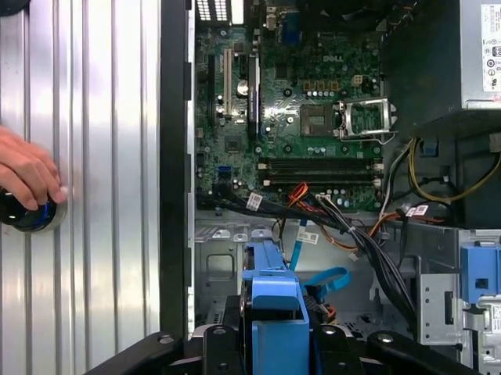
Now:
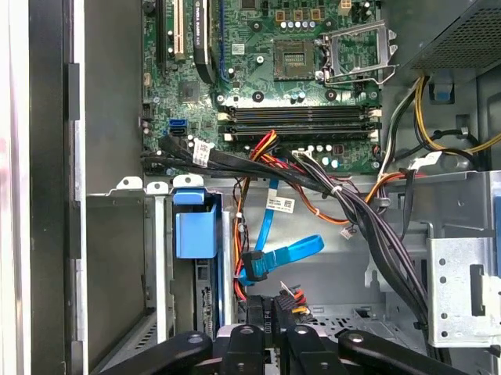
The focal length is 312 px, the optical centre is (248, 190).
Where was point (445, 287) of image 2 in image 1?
[428, 305]
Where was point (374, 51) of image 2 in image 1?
[378, 116]
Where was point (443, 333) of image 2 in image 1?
[426, 336]
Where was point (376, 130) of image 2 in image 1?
[379, 179]
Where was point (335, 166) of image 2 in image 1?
[347, 205]
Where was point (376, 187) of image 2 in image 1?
[378, 224]
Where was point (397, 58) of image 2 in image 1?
[396, 126]
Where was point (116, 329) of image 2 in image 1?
hidden
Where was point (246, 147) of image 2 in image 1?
[279, 189]
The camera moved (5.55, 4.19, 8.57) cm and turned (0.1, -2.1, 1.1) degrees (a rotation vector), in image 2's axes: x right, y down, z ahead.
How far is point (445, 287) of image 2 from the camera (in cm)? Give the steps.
Match in image 1: (428, 305)
Lens distortion: small
With the camera's turn undone = (428, 305) rotated by (-0.1, 2.1, -1.1) degrees = (446, 305)
Shift in y = 305 - 287 = 18 px
Pixels from centre = 305 - 190 = 115 px
Depth = (focal length * move down - pixels from centre * move ahead) / shift = (312 * 4.19 - 115 * 8.57) / 18 = (1307.28 - 985.55) / 18 = 321.73 / 18 = 17.9 cm
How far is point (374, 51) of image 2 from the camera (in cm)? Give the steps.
Match in image 1: (378, 116)
Lens distortion: small
With the camera's turn undone = (378, 116) rotated by (-0.1, 2.1, -1.1) degrees = (390, 113)
Shift in y = 113 - 51 = 62 px
Pixels from centre = 113 - 190 = -77 px
Depth = (focal length * move down - pixels from centre * move ahead) / shift = (312 * 4.19 - (-77) * 8.57) / 62 = (1307.28 - (-659.89)) / 62 = 1967.17 / 62 = 31.7 cm
